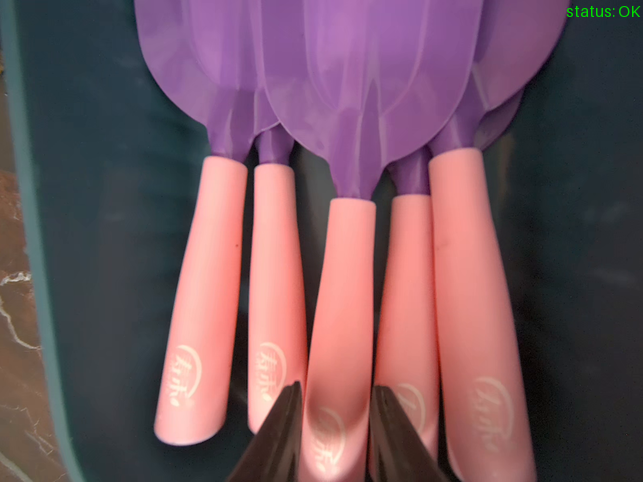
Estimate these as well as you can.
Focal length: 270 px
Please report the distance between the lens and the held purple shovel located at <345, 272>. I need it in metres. roughly 0.093 m
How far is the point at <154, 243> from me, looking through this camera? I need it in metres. roughly 0.116 m
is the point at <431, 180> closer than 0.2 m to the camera yes
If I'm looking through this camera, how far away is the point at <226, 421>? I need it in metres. roughly 0.122 m
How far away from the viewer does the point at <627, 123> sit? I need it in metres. roughly 0.059 m
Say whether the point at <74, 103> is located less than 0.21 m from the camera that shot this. yes
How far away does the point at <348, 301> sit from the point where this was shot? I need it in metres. roughly 0.092 m
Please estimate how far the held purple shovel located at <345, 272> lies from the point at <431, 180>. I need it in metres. roughly 0.043 m
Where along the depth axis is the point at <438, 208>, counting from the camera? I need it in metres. roughly 0.091 m
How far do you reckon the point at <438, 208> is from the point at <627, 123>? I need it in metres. roughly 0.047 m
